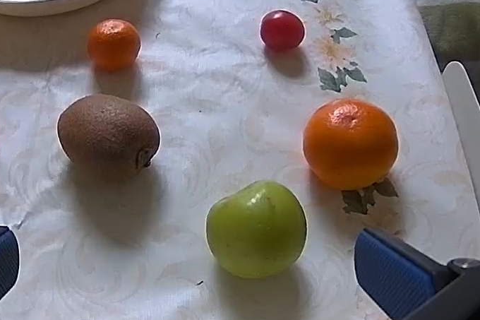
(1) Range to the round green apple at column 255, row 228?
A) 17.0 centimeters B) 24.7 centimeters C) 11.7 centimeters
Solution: B)
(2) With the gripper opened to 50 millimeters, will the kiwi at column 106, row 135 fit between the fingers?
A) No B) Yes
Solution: A)
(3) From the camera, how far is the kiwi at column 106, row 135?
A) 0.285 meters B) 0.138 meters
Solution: A)
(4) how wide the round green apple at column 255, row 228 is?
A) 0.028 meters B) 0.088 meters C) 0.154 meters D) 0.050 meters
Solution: D)
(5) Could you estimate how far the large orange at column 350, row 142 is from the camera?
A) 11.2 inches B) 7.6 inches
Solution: A)
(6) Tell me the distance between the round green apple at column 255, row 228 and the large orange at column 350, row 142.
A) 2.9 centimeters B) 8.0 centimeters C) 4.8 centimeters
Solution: B)
